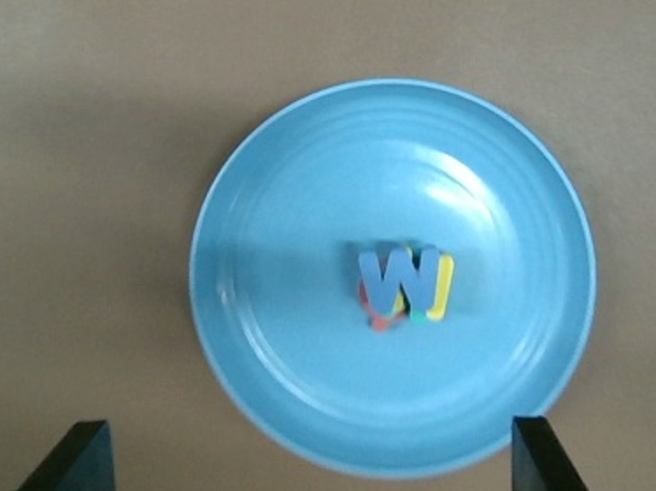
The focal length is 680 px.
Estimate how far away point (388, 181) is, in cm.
34.7
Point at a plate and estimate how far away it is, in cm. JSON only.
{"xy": [320, 162], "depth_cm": 34.6}
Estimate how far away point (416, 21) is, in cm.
34.6
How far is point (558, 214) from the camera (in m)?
0.331
